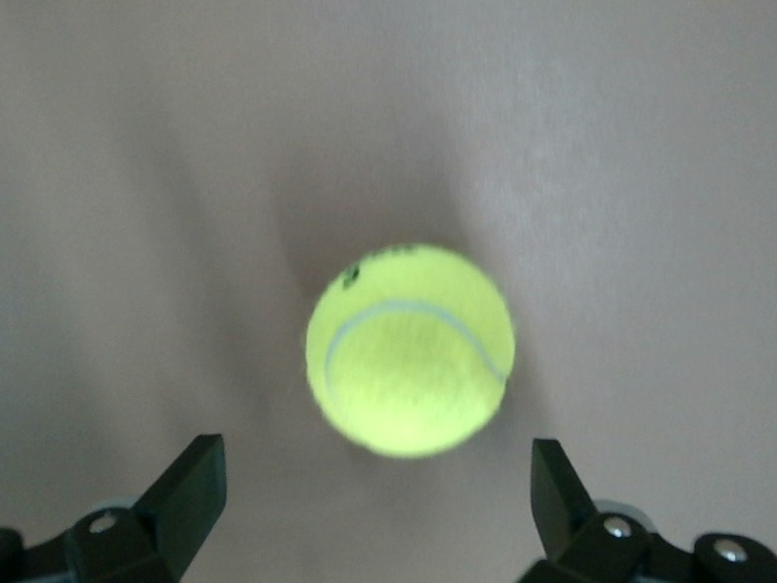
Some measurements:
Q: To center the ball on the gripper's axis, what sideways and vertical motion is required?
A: 0.9cm right, then 3.6cm up
